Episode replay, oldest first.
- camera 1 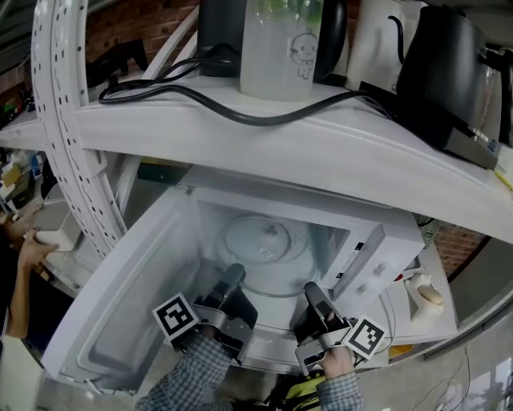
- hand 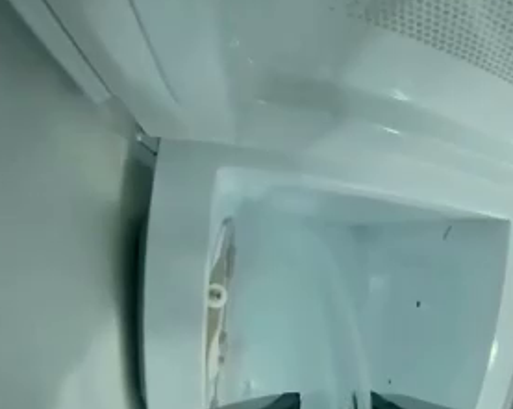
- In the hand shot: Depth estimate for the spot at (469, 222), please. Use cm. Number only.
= 14.8
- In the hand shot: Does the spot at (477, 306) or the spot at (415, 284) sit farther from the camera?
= spot at (415, 284)
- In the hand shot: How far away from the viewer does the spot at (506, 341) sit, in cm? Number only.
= 11.2
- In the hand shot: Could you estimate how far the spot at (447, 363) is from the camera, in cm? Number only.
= 13.9
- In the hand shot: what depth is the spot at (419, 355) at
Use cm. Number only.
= 16.9
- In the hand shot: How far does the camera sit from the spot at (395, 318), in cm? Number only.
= 21.7
